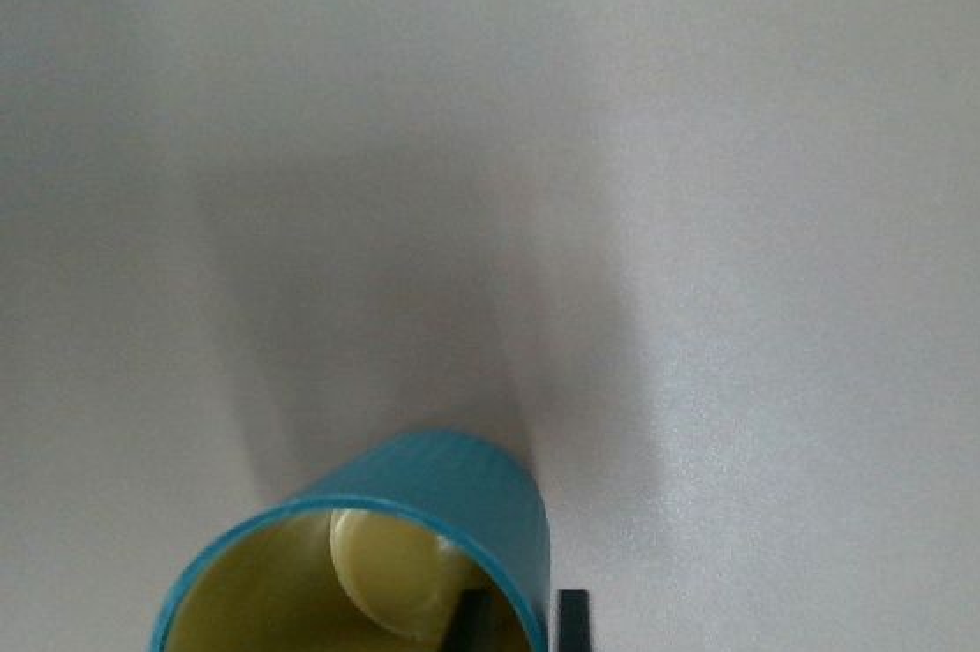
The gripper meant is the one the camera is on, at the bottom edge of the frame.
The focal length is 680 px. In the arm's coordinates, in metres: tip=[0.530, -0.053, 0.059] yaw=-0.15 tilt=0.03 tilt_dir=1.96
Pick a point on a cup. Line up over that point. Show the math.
Cup: at (379, 615)
Going straight down, the gripper lands at: (534, 557)
Error right in the picture ≈ -0.048 m
Error up in the picture ≈ -0.017 m
Picture right, in the arm's axes = (cos(yaw), sin(yaw)) = (cos(-0.15), sin(-0.15)) = (0.989, -0.149)
Picture up, in the arm's axes = (-sin(yaw), cos(yaw)) = (0.149, 0.989)
Move = error right × picture right + error up × picture up = -0.048 × (0.989, -0.149) + (-0.017) × (0.149, 0.989) = (-0.050, -0.010) m
Target = tip + move = (0.530, -0.053) + (-0.050, -0.010) = (0.480, -0.063) m
Distance to move = √((-0.050)² + (-0.010)²) = 0.051 m
Lined up before moving (within 0.02 m)? 0.051 ≥ 0.02, so no
